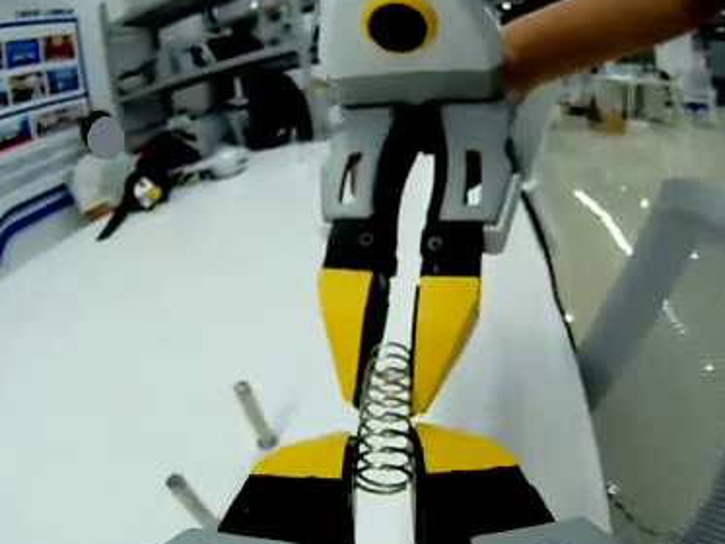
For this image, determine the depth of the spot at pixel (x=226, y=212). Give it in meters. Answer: around 0.876 m
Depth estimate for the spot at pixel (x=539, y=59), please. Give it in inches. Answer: around 8.4 in
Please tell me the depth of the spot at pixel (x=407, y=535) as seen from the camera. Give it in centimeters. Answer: around 20.1 cm
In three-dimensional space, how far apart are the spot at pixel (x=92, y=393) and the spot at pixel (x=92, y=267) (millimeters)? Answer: around 462 mm
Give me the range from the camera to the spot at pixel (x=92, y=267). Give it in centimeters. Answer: around 70.6 cm
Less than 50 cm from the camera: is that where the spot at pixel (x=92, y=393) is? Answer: yes
